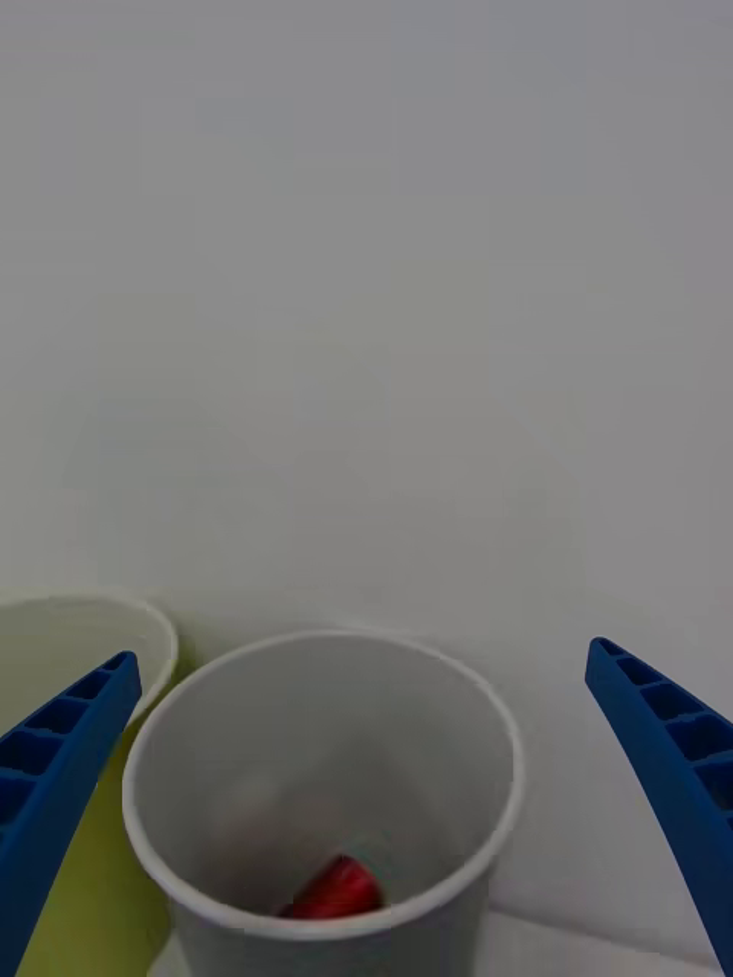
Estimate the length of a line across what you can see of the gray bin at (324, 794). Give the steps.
Physical size ≈ 18.4 cm
Opposite edges: (122, 803), (521, 803)
Size in the image = 521 − 122 = 399 px
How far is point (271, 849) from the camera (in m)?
0.403
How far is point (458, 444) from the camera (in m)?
0.357
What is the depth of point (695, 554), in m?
0.340
